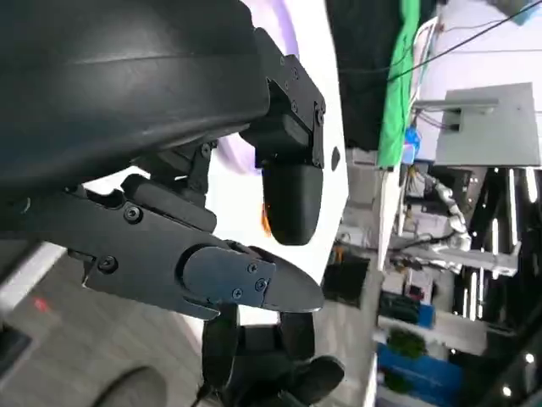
What margin of depth does the spot at pixel 448,286 have over the spot at pixel 384,253? A rough figure will do.
298 cm
Along the viewing direction, how far away is the spot at pixel 435,108? A rough figure will do.
144 cm
Tell me if the spot at pixel 299,13 is beyond 30 cm from the camera.
yes
What distance is the spot at pixel 453,374 from the camera at? A rough figure will do.
397 cm
Which is at less depth: the spot at pixel 412,188 or the spot at pixel 127,345?
the spot at pixel 127,345
How far do you reckon the spot at pixel 453,374 is from the spot at pixel 299,13? A rough figure will do.
470 cm
Determine the distance from the spot at pixel 412,188 to the spot at pixel 448,286. A rough figure will do.
274 cm
